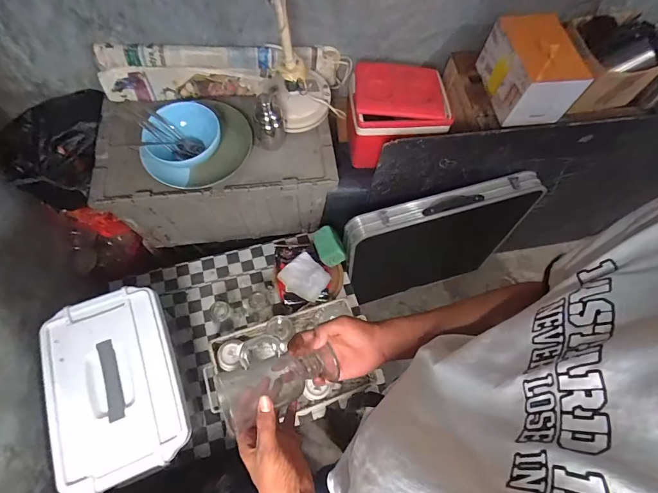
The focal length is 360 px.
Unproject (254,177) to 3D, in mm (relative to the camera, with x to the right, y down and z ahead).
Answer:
(-183, -171, 885)

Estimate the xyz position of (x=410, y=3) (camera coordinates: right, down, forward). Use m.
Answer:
(0.216, -0.646, 0.952)

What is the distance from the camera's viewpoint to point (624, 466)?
0.164m

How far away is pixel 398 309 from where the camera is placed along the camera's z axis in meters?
1.525

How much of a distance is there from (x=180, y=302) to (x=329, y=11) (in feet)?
2.885

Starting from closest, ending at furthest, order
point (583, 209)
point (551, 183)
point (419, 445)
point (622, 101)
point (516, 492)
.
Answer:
point (516, 492) → point (419, 445) → point (622, 101) → point (551, 183) → point (583, 209)

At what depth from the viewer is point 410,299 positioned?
1.535 metres

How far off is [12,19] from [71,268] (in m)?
0.641

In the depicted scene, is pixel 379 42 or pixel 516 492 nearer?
pixel 516 492

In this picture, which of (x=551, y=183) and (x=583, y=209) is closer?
(x=551, y=183)

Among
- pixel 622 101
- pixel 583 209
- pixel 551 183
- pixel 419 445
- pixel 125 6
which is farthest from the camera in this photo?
pixel 583 209

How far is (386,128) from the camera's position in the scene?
905 mm

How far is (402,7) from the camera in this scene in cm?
95.3

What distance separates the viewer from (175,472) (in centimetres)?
84.3

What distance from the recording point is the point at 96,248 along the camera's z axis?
44.34 inches

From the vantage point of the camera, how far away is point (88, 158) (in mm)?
930

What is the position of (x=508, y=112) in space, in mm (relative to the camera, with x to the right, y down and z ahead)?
(460, -343, 919)

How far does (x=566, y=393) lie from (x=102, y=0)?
1.086 meters

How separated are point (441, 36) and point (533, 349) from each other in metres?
1.078

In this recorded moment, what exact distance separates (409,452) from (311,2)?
95.8cm

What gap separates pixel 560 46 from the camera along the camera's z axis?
948 mm

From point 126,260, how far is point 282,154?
2.243ft

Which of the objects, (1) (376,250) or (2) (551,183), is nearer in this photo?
(2) (551,183)
